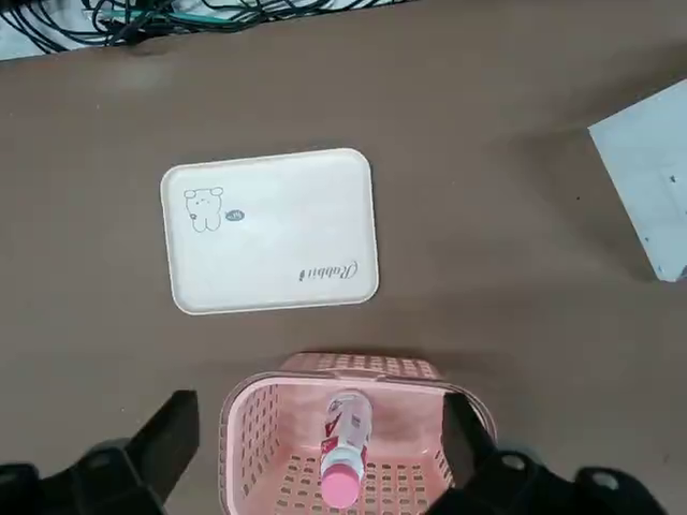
How far sideways must you move the gripper to be aligned with the bottle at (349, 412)? -> 0.7 centimetres to the right
tool tip to the cap, distance please -> Roughly 31.2 centimetres
wrist view, fingers at the bottle, up or down? -> Down
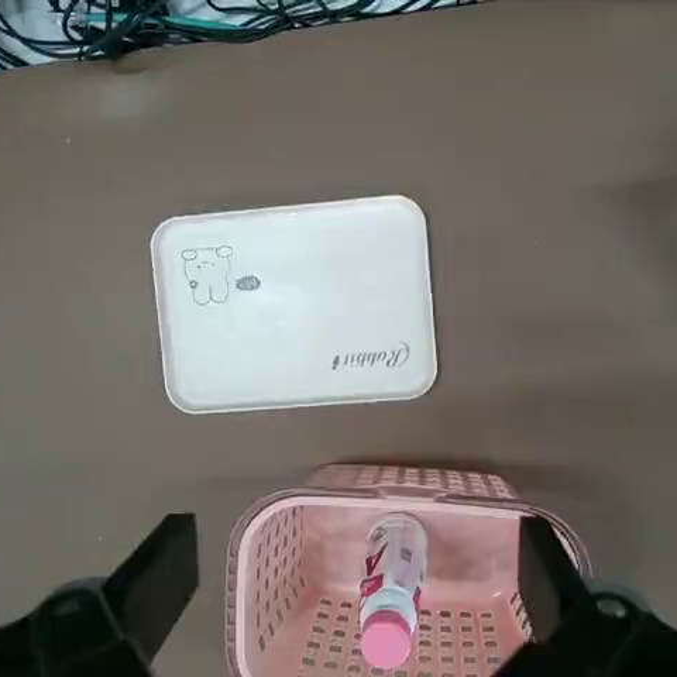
How far sideways must you move the gripper to be aligned with the bottle? -> 0.7 centimetres to the right
tool tip to the cap, distance please -> Roughly 31.6 centimetres
wrist view, fingers at the bottle, up or down? -> Down
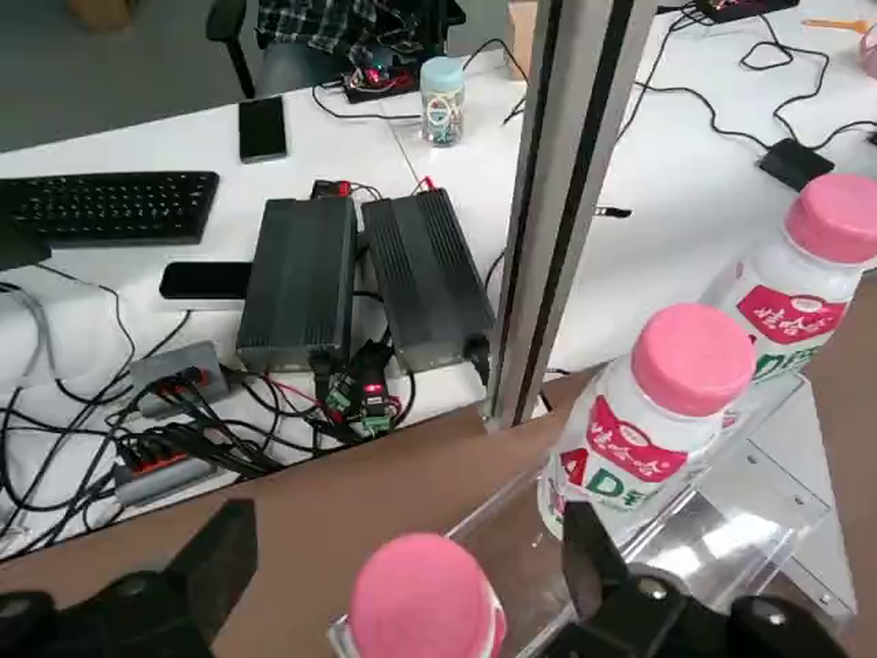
How far sideways must you move the gripper to be aligned with the cap at (692, 362)? -> 9.7 centimetres to the right
tool tip to the red-labelled white bottle at (644, 421), distance please -> Roughly 10.4 centimetres
wrist view, fingers at the cap at (692, 362), up or down? -> Up
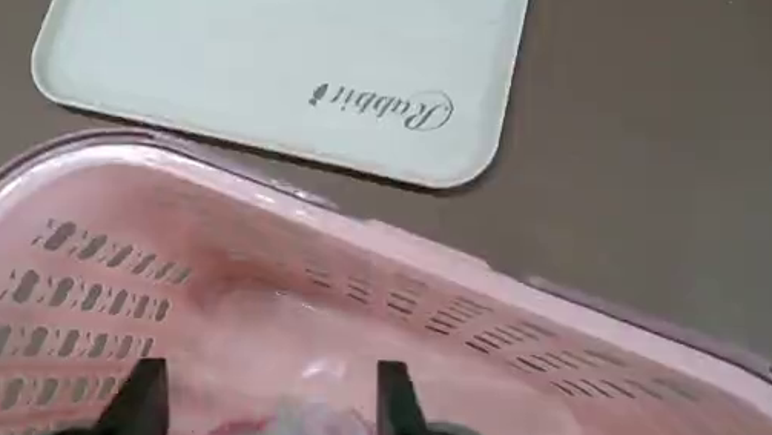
How far sideways must you move the gripper to be aligned with the pink basket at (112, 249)? -> 7.6 centimetres to the left
wrist view, fingers at the pink basket, up or down? -> Up
